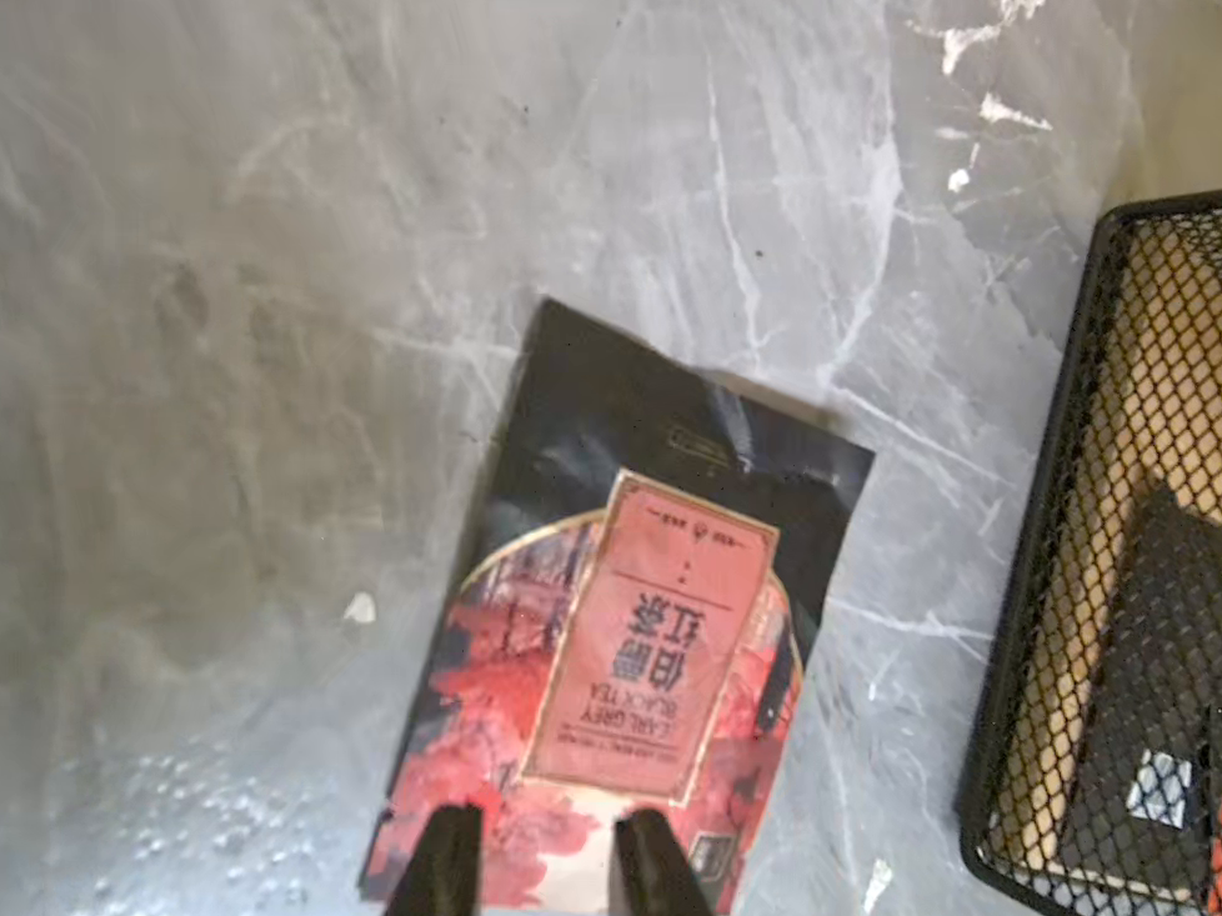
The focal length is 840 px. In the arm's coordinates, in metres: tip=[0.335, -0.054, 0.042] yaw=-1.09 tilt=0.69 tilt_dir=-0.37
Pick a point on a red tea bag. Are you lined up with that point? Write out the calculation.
Red tea bag: pixel (641, 641)
Where the gripper would land if it went straight down: (411, 733)
Gap right in the picture ≈ 0.042 m
Gap up in the picture ≈ 0.006 m
Picture right, in the arm's axes = (cos(yaw), sin(yaw)) = (cos(-1.09), sin(-1.09)) = (0.462, -0.887)
Picture up, in the arm's axes = (-sin(yaw), cos(yaw)) = (0.887, 0.462)
Move = gap right * picture right + gap up * picture up = 0.042 * (0.462, -0.887) + 0.006 * (0.887, 0.462) = (0.025, -0.034) m
Target = tip + move = (0.335, -0.054) + (0.025, -0.034) = (0.360, -0.088) m
Length of the move = sqrt(0.025^2 + (-0.034)^2) = 0.042 m
Lined up (within 0.02 m)? 0.042 >= 0.02, so no
